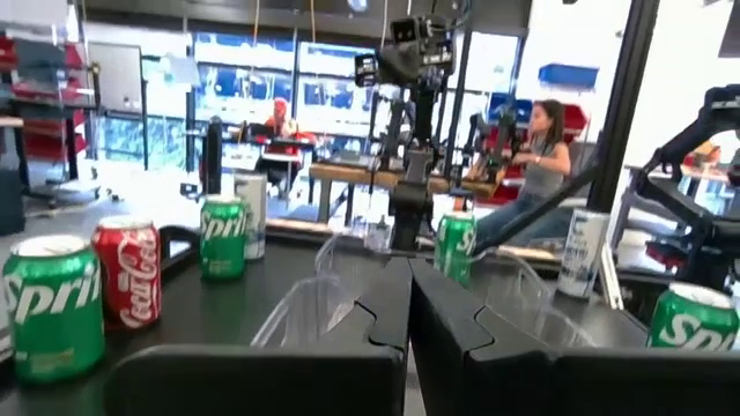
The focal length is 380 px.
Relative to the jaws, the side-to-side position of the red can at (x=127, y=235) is 29.5 cm left.
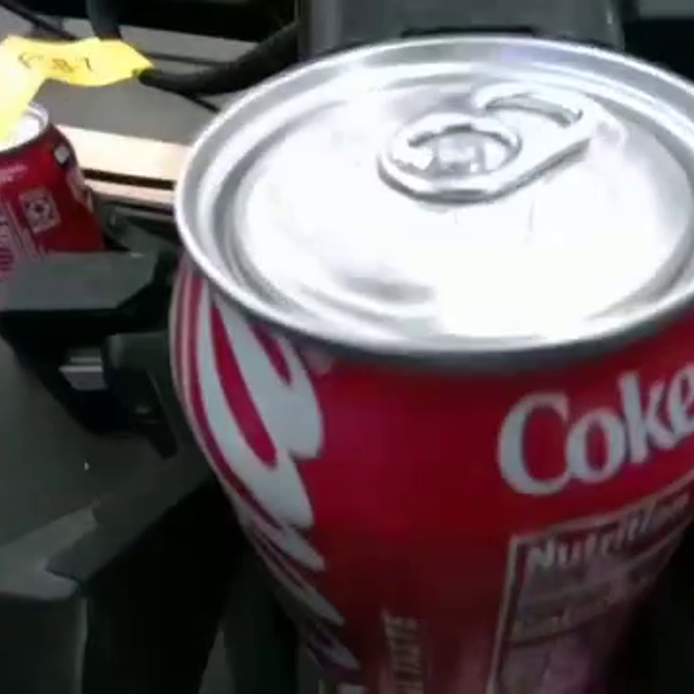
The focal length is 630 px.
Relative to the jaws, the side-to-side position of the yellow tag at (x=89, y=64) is 7.1 cm left.
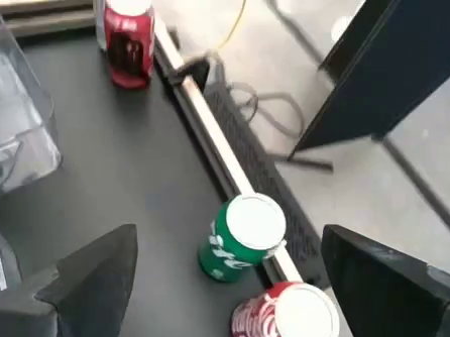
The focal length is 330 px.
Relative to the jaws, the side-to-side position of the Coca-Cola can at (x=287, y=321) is 5.9 cm right.
